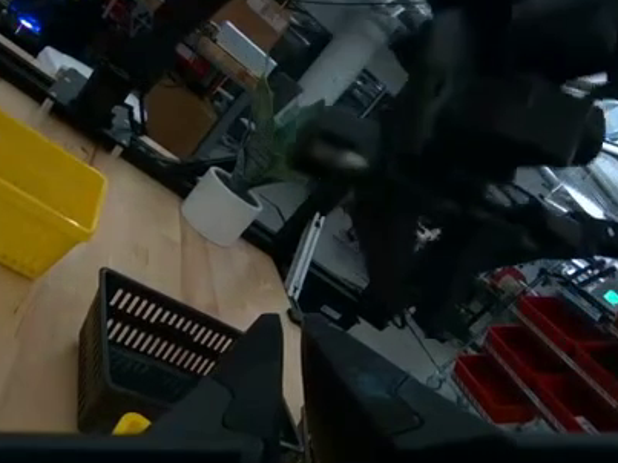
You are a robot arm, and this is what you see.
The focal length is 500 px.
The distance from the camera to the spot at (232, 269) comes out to 67.2cm.
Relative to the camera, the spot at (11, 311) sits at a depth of 31.1cm.
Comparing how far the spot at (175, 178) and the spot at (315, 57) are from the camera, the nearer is the spot at (175, 178).
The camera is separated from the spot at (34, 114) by 60.2cm.
